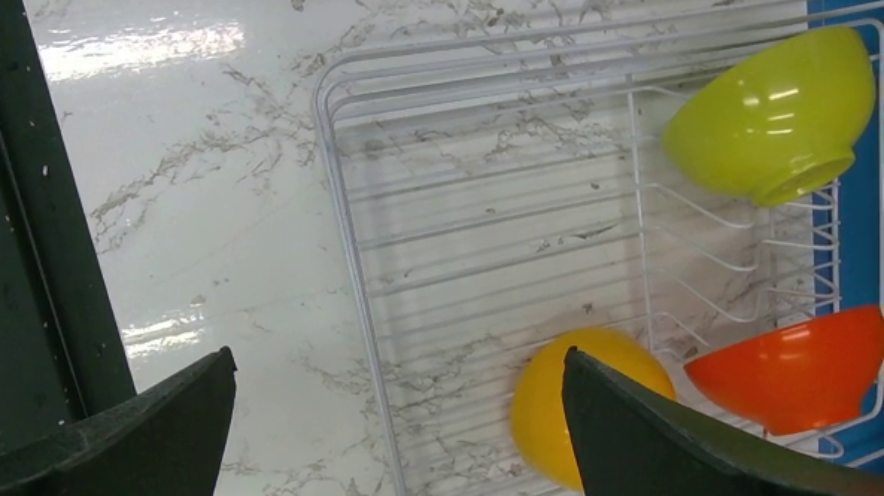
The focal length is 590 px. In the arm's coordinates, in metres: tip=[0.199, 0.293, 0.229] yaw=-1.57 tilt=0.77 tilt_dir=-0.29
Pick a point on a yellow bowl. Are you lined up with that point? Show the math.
Yellow bowl: pixel (772, 128)
Spot straight below the gripper: (304, 276)
Gap right in the picture ≈ 0.232 m
Gap up in the picture ≈ 0.080 m
Picture right, in the arm's axes = (cos(yaw), sin(yaw)) = (cos(-1.57), sin(-1.57)) = (0.001, -1.000)
Picture up, in the arm's axes = (-sin(yaw), cos(yaw)) = (1.000, 0.001)
Move = gap right × picture right + gap up × picture up = 0.232 × (0.001, -1.000) + 0.080 × (1.000, 0.001) = (0.080, -0.232) m
Goal = tip + move = (0.199, 0.293) + (0.080, -0.232) = (0.279, 0.061) m
Distance to move = √(0.080² + (-0.232)²) = 0.245 m
Lined up (within 0.02 m)? 0.245 ≥ 0.02, so no
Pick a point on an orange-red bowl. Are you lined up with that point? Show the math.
Orange-red bowl: pixel (802, 376)
Spot straight below the gripper: (304, 276)
Gap right in the picture ≈ 0.261 m
Gap up in the picture ≈ -0.054 m
Picture right, in the arm's axes = (cos(yaw), sin(yaw)) = (cos(-1.57), sin(-1.57)) = (0.001, -1.000)
Picture up, in the arm's axes = (-sin(yaw), cos(yaw)) = (1.000, 0.001)
Move = gap right × picture right + gap up × picture up = 0.261 × (0.001, -1.000) + (-0.054) × (1.000, 0.001) = (-0.054, -0.261) m
Goal = tip + move = (0.199, 0.293) + (-0.054, -0.261) = (0.145, 0.032) m
Distance to move = √((-0.054)² + (-0.261)²) = 0.267 m
Lined up (within 0.02 m)? 0.267 ≥ 0.02, so no
